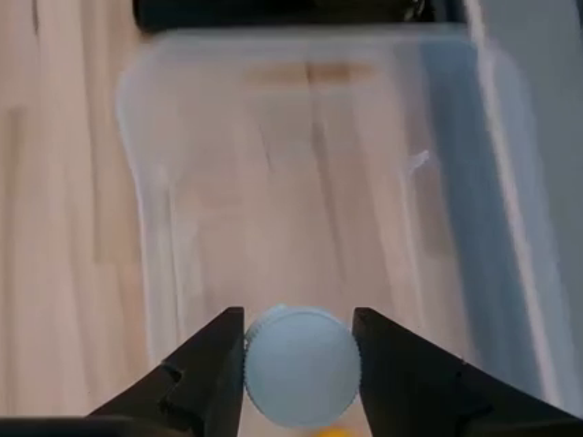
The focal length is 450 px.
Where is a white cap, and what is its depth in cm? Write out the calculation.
Position in the image: (302, 363)
Edges: (302, 307), (302, 426)
Apparent size = 426 - 307 = 119 px
True size ≈ 2.5 cm
Distance from the camera = focal length · true size / apparent size = 450 · 2.5 / 119 = 9.5 cm
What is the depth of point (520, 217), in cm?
21.3
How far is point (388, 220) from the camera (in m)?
0.223
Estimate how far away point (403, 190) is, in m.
0.226
